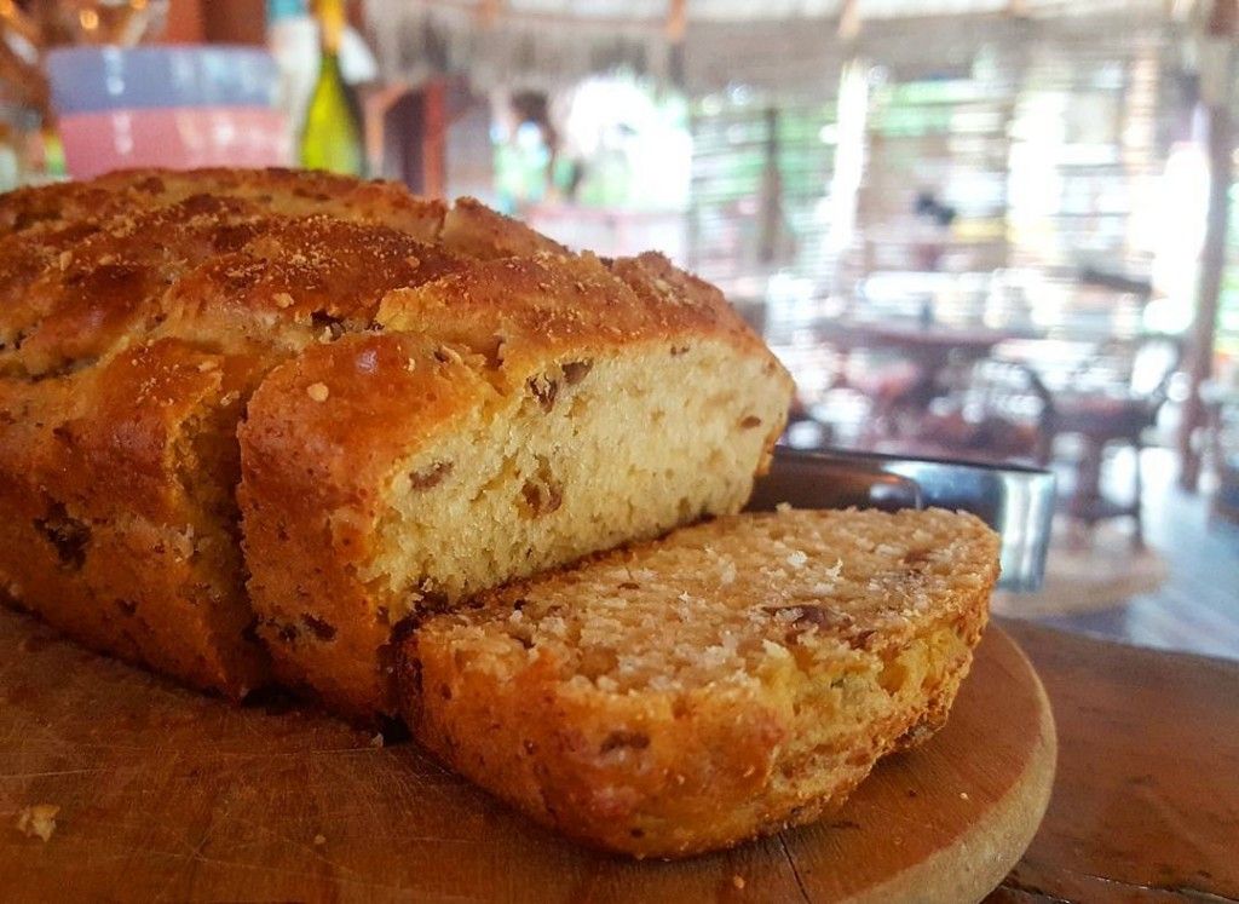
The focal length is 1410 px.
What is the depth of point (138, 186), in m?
0.652
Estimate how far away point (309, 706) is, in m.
0.546
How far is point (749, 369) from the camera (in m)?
0.620
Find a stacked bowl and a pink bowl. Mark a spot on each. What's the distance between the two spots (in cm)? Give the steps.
Stacked bowl: pixel (166, 107), depth: about 77.7 cm
Pink bowl: pixel (173, 139), depth: about 78.3 cm
Offset in the image plane: about 1.7 cm
Depth offset = 78.3 - 77.7 = 0.6 cm
Straight-line distance = sqrt(offset in the image plane^2 + depth offset^2) = sqrt(1.7^2 + 0.6^2) = 1.8 cm
